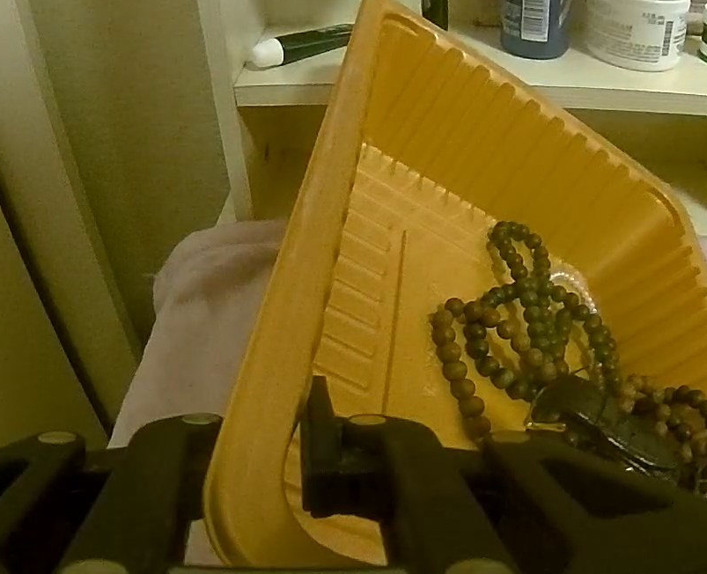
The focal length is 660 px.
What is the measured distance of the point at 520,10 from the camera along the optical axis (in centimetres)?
32.9

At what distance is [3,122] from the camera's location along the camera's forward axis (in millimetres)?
422

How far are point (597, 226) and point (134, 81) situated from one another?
33.4 centimetres

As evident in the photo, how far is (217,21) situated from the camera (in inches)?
12.31

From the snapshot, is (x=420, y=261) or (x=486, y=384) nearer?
(x=486, y=384)

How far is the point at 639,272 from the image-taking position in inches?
12.84

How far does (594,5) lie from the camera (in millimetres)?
328

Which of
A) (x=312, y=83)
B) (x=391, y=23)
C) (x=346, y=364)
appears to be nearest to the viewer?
(x=346, y=364)

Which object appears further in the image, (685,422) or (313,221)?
(685,422)

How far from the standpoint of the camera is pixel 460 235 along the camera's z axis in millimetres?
308

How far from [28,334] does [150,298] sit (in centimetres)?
12.2

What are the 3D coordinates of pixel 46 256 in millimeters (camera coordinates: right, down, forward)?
(-261, -23, 512)

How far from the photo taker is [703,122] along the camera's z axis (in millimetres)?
416

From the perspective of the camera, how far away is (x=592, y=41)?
342 millimetres

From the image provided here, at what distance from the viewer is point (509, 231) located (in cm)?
32.2

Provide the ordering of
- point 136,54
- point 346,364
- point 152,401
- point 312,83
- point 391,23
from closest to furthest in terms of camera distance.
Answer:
point 346,364, point 391,23, point 152,401, point 312,83, point 136,54

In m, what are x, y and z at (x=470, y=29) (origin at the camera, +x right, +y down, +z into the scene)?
(0.074, -0.156, 0.373)

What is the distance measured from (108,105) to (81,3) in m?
0.083

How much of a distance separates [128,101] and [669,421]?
414 millimetres

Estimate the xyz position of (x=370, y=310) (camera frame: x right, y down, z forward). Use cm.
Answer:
(0.6, 0.9, 23.9)

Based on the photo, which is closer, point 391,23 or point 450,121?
point 391,23

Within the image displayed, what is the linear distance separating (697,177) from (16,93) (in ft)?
1.628

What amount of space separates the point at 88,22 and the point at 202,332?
25.0 cm
